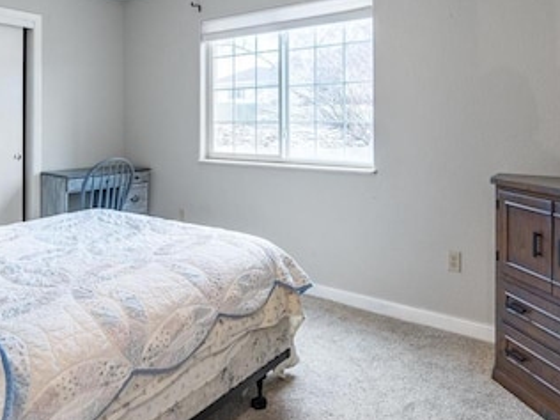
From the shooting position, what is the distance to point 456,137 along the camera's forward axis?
2866 mm

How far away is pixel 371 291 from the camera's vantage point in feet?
10.8

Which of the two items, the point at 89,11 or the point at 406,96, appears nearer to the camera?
the point at 406,96

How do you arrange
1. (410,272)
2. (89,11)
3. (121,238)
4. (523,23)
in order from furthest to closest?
1. (89,11)
2. (410,272)
3. (523,23)
4. (121,238)

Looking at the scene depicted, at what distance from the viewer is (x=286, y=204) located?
3542 millimetres

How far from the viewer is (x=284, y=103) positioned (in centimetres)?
353

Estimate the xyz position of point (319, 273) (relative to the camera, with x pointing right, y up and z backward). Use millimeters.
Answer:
(246, -418, -3474)

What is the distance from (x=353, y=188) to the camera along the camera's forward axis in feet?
10.7

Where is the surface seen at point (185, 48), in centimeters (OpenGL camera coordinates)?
(-81, 138, -381)

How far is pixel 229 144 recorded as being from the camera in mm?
3865

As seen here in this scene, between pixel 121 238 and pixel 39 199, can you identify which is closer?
pixel 121 238

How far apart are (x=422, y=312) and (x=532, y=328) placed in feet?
2.75

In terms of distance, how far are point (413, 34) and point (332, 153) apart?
3.11ft

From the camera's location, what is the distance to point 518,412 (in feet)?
7.47

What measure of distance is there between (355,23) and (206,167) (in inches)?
63.5

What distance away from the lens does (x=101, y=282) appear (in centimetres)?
156

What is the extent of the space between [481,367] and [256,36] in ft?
8.42

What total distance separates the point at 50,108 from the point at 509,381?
352 cm

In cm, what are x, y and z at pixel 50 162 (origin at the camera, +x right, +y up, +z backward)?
(-193, 40, -370)

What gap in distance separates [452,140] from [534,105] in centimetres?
43

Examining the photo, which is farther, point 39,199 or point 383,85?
point 39,199

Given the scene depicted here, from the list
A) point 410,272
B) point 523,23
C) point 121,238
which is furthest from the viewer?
point 410,272

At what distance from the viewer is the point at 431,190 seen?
299 cm
